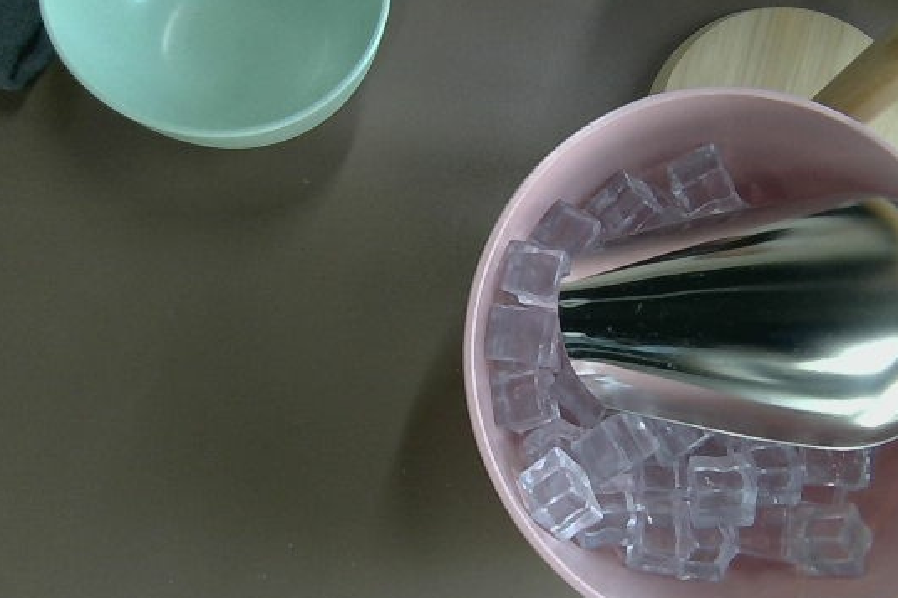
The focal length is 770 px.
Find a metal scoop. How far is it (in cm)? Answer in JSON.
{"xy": [830, 325], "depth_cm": 25.8}
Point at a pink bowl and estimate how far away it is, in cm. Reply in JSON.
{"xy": [788, 148], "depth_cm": 30.8}
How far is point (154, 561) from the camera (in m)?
0.325
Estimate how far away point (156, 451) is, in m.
0.331
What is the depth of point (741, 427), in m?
0.282
